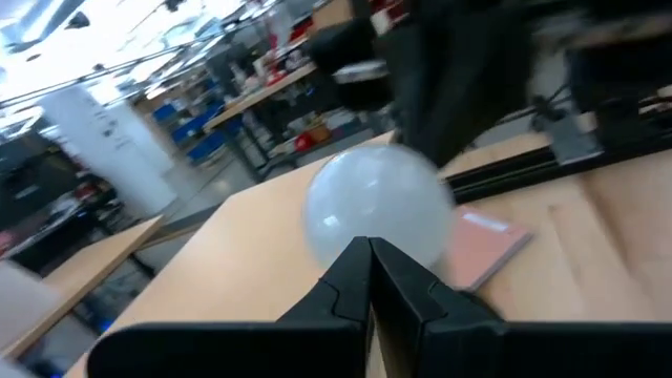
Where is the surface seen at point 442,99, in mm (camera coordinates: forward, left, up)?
(158, -48, 43)

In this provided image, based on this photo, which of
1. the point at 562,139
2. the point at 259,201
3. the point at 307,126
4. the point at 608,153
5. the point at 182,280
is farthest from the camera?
the point at 307,126

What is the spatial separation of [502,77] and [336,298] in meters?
0.15

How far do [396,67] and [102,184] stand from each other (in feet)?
7.91

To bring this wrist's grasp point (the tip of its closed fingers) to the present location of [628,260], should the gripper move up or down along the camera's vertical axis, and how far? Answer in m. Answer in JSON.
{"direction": "down", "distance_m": 0.053}

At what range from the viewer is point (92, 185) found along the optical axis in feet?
6.68

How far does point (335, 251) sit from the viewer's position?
0.421 ft

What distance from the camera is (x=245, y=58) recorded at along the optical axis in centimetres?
277.4

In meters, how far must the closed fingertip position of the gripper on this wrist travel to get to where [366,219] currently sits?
0.02

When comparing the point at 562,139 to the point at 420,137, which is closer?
the point at 420,137

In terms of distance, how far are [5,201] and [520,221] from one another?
8.124ft

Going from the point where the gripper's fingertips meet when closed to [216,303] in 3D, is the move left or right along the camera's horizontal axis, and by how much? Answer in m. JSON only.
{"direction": "left", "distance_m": 0.261}

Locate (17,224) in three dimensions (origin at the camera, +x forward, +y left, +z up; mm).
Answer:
(1862, 1779, -178)

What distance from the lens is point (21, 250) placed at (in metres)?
1.85

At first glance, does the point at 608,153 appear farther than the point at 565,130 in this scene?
No

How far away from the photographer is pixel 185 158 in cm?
528.5

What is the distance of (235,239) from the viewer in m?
0.93

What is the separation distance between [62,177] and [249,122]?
166.6 centimetres

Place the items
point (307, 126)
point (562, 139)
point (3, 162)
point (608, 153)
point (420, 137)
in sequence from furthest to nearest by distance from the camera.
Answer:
1. point (307, 126)
2. point (3, 162)
3. point (562, 139)
4. point (608, 153)
5. point (420, 137)

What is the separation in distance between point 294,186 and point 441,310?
100.2 centimetres

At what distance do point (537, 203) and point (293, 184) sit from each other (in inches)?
28.74

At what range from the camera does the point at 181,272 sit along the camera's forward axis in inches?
37.01

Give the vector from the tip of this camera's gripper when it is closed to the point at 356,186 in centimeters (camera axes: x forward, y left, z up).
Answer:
(2.0, 0.3, 2.1)

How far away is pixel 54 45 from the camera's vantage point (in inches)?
157.77

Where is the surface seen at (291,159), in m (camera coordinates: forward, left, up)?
(2.957, 0.413, 0.286)

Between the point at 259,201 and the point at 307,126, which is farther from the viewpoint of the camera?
the point at 307,126

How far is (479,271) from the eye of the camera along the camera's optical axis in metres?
0.42
